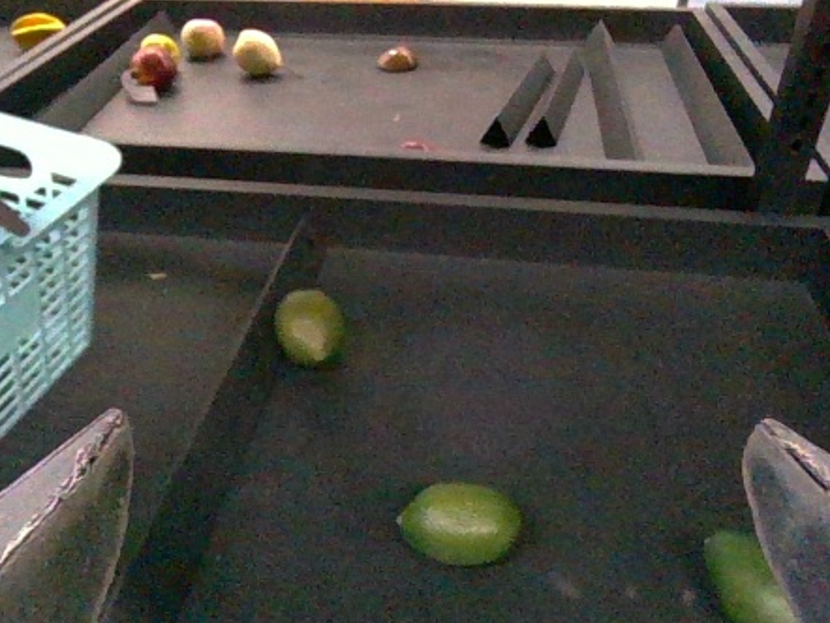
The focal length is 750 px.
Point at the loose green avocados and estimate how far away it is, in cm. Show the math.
Pixel: (461, 522)
Endpoints: (399, 525), (522, 525)
Apparent size = 522 − 399 = 123 px
Physical size ≈ 8.8 cm
Depth = focal length × physical size ÷ apparent size = 750 × 8.8 ÷ 123 = 53.7 cm
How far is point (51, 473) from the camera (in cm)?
8.4
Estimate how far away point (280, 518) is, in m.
0.570
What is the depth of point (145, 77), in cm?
131.4
